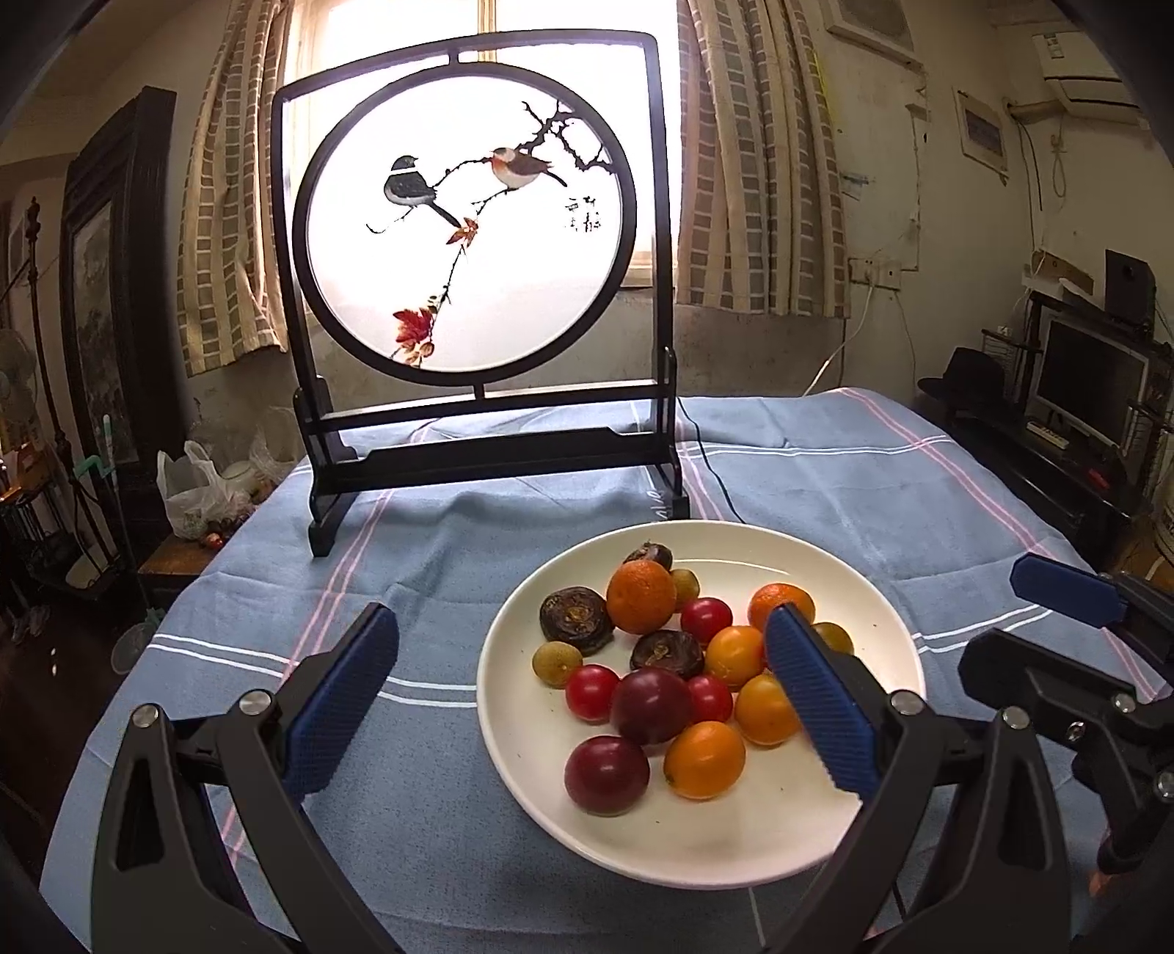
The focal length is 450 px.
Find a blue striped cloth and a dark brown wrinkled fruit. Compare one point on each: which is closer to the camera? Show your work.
Blue striped cloth: at (417, 820), depth ≈ 16.8 cm
Dark brown wrinkled fruit: at (572, 614), depth ≈ 26.0 cm
Depths: 16.8 < 26.0
Closer to the camera: blue striped cloth
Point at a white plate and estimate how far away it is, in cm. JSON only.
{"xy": [784, 816], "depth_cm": 15.6}
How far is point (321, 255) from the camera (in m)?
0.305
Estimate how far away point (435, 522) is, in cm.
40.2
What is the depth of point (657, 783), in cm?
18.4
